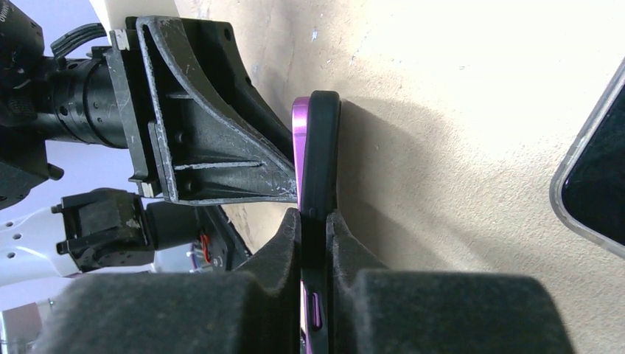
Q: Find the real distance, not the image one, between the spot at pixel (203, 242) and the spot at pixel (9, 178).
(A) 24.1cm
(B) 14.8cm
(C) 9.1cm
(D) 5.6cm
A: A
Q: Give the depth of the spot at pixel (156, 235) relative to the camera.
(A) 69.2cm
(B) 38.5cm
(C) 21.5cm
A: B
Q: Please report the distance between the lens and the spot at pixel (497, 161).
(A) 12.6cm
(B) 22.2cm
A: A
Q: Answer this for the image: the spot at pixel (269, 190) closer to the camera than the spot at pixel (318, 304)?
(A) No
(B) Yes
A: A
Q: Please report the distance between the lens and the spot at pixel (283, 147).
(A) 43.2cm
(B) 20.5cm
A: B
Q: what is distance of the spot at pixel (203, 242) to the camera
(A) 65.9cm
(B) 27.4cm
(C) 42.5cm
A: C
